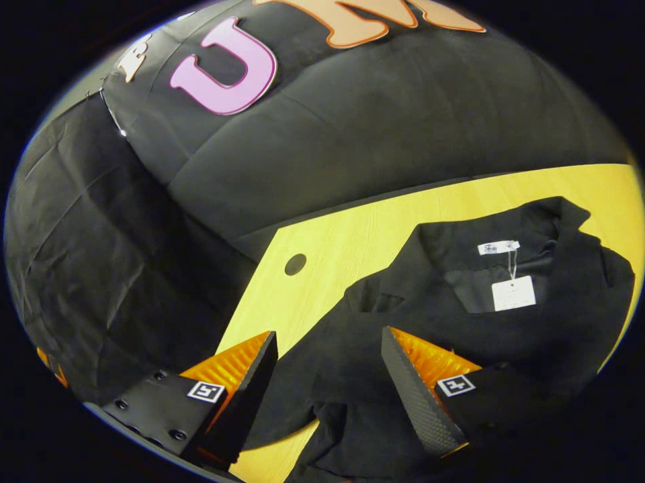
<question>Give the depth of the yellow wooden table at (339, 255) relative to the camera.
A) 14.7 in
B) 21.1 in</question>
<answer>A)</answer>
<question>Give the depth of the spot at pixel (409, 201) relative to the camera.
A) 21.1 in
B) 10.6 in
C) 14.9 in</question>
<answer>C)</answer>
<question>Give the depth of the spot at pixel (440, 331) relative to the camera.
A) 0.8 in
B) 6.9 in
C) 1.6 in
D) 3.4 in</question>
<answer>B)</answer>
<question>Give the depth of the spot at pixel (271, 296) relative to the camera.
A) 15.2 in
B) 5.6 in
C) 9.2 in</question>
<answer>A)</answer>
